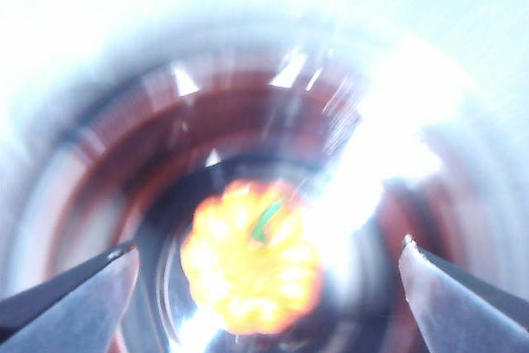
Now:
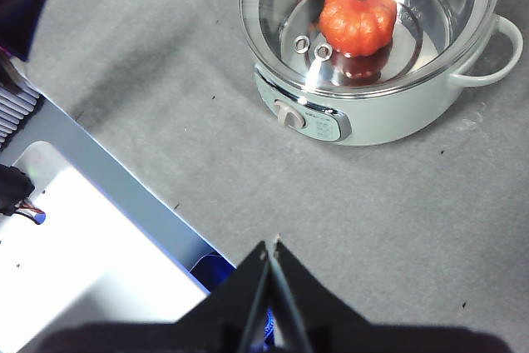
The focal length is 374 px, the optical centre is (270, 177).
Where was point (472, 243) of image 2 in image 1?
out of view
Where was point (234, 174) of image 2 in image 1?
out of view
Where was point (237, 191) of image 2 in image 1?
out of view
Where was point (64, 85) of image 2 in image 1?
out of view
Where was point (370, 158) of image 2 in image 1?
out of view
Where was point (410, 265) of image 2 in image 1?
out of view
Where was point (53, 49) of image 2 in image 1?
out of view
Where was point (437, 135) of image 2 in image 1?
out of view
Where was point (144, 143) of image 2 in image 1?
out of view
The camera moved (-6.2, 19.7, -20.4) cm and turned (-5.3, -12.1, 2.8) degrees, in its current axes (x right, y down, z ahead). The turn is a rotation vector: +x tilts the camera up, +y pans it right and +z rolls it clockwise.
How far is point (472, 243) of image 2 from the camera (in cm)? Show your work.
Same point in image 1: out of view, so can't triangulate
Estimated depth ≈ 39.7 cm
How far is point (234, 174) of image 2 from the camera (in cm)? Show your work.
Same point in image 1: out of view, so can't triangulate
Estimated depth ≈ 48.3 cm
